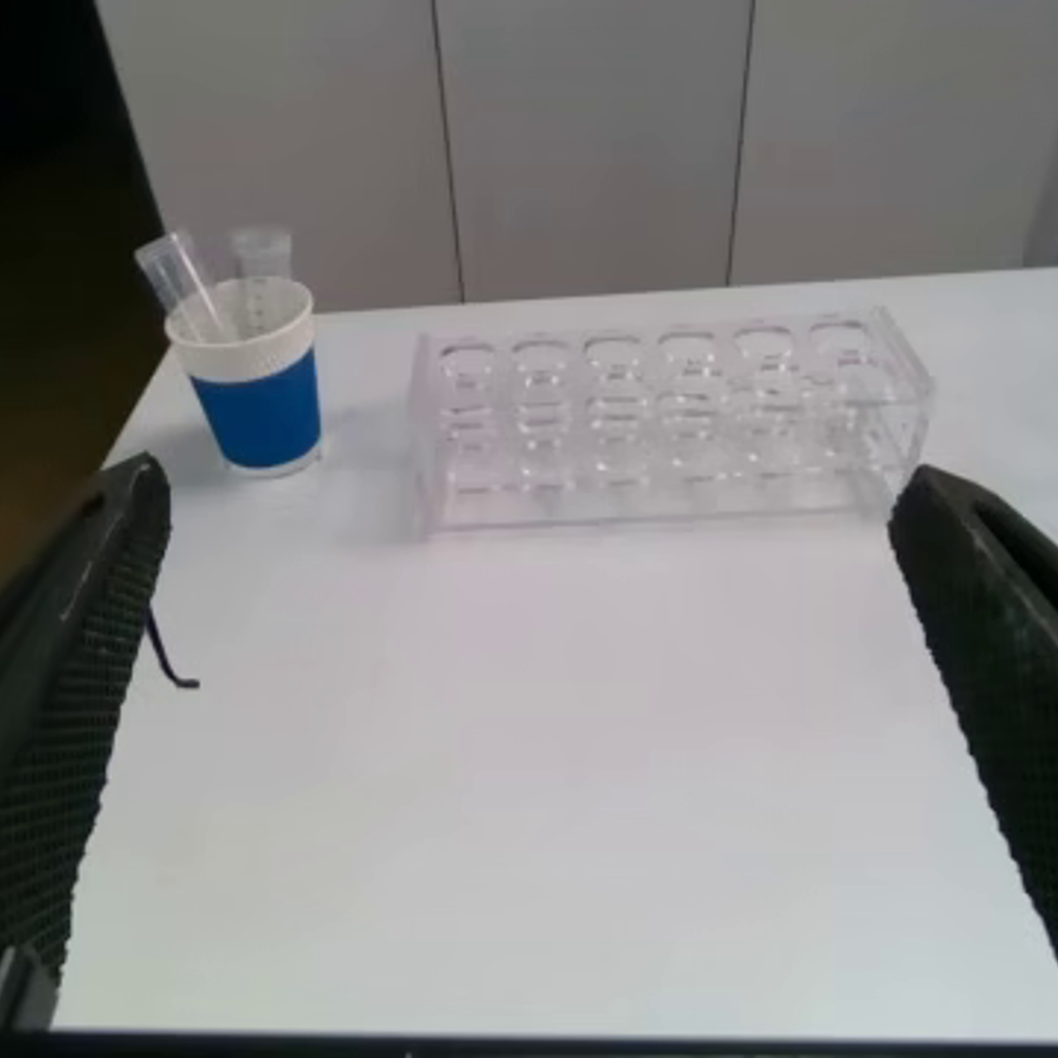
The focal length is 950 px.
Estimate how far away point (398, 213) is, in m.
1.329
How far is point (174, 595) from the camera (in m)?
0.472
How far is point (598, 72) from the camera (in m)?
1.221
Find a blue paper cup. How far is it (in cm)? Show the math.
Pixel: (254, 377)
Opposite edges: (235, 280), (251, 470)
Size in pixels = √((251 − 235)² + (470 − 280)²) = 191 px
Actual size ≈ 10.3 cm
Depth = focal length × actual size ÷ size in pixels = 950 × 10.3 ÷ 191 = 51.2 cm
